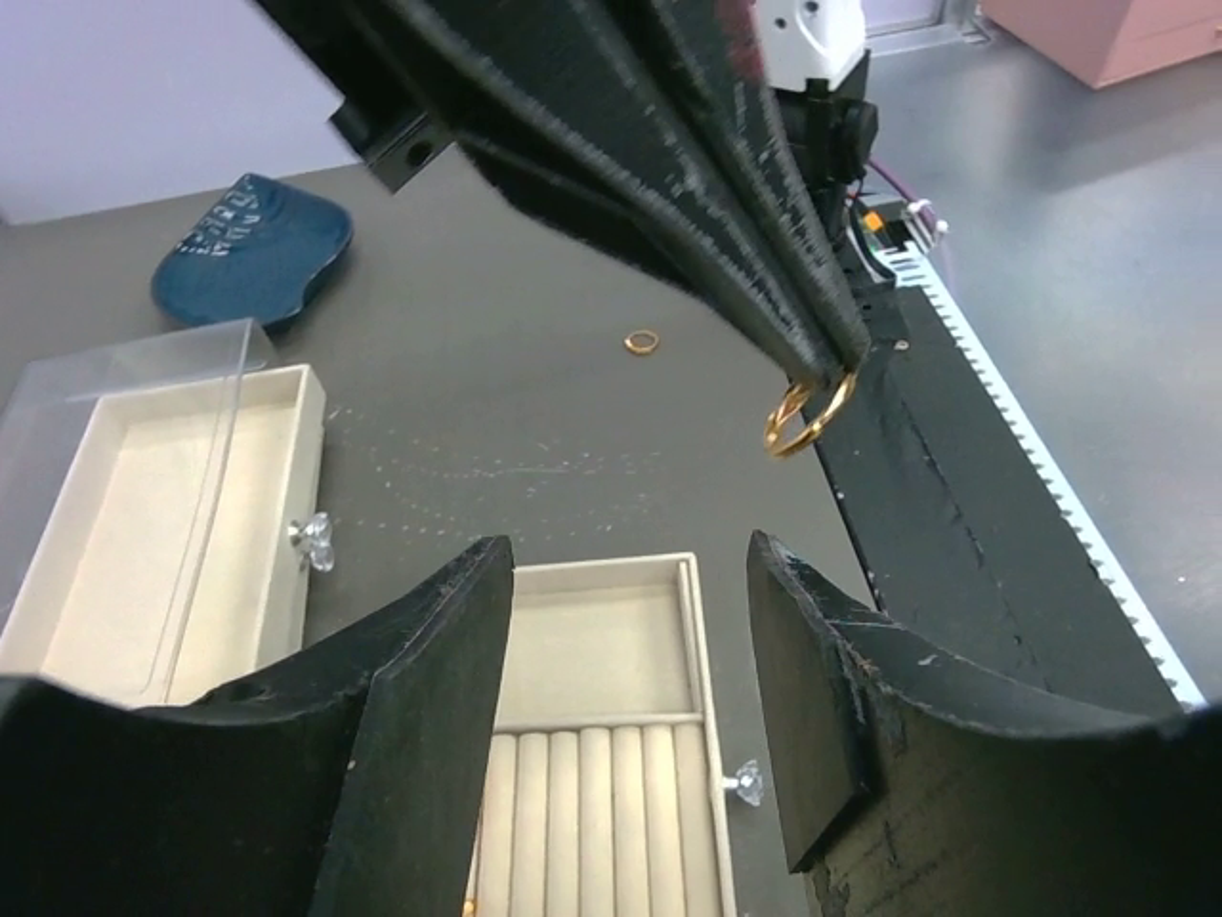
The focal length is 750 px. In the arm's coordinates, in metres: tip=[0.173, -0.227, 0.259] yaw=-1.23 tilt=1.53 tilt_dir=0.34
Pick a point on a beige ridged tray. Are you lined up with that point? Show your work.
Beige ridged tray: pixel (604, 803)
Going straight down, the gripper lands at: (703, 815)
Gap right in the image ≈ -0.044 m
Gap up in the image ≈ 0.006 m
Image right, in the arm's axes = (cos(yaw), sin(yaw)) = (cos(-1.23), sin(-1.23)) = (0.334, -0.942)
Image up, in the arm's axes = (-sin(yaw), cos(yaw)) = (0.942, 0.334)
Move = gap right × image right + gap up × image up = -0.044 × (0.334, -0.942) + 0.006 × (0.942, 0.334) = (-0.009, 0.043) m
New position = tip + move = (0.173, -0.227) + (-0.009, 0.043) = (0.164, -0.184) m
Distance to move = √((-0.009)² + 0.043²) = 0.044 m
Lined up (within 0.02 m)? 0.044 ≥ 0.02, so no
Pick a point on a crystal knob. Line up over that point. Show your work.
Crystal knob: pixel (308, 535)
Going straight down, the gripper lands at: (703, 815)
Gap right in the image ≈ -0.198 m
Gap up in the image ≈ 0.133 m
Image right, in the arm's axes = (cos(yaw), sin(yaw)) = (cos(-1.23), sin(-1.23)) = (0.334, -0.942)
Image up, in the arm's axes = (-sin(yaw), cos(yaw)) = (0.942, 0.334)
Move = gap right × image right + gap up × image up = -0.198 × (0.334, -0.942) + 0.133 × (0.942, 0.334) = (0.059, 0.231) m
New position = tip + move = (0.173, -0.227) + (0.059, 0.231) = (0.232, 0.004) m
Distance to move = √(0.059² + 0.231²) = 0.238 m
Lined up to begin with (within 0.02 m)? 0.238 ≥ 0.02, so no
